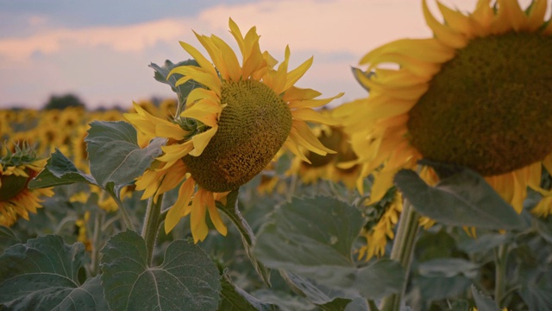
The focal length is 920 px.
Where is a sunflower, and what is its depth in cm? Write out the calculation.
Position in the image: (227, 126)
Endpoints: (165, 228), (289, 50)
Span in the image = √((289 − 165)² + (228 − 50)²) = 217 px
Real span ≈ 29.4 cm
Depth = focal length × real span ÷ span in the image = 920 × 29.4 ÷ 217 = 124.6 cm
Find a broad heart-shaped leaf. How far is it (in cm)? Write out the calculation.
Position in the image: (324, 247)
Endpoints: (269, 219), (400, 287)
Span in the image = √((400 − 269)² + (287 − 219)²) = 148 px
Real span ≈ 15.9 cm
Depth = focal length × real span ÷ span in the image = 920 × 15.9 ÷ 148 = 98.8 cm
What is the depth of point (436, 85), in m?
1.024
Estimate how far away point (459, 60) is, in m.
1.020
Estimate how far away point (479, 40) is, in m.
1.024
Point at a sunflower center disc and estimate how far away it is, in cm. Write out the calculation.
Position in the image: (242, 136)
Endpoints: (207, 189), (272, 91)
Span in the image = √((272 − 207)² + (189 − 91)²) = 118 px
Real span ≈ 15.9 cm
Depth = focal length × real span ÷ span in the image = 920 × 15.9 ÷ 118 = 124.0 cm
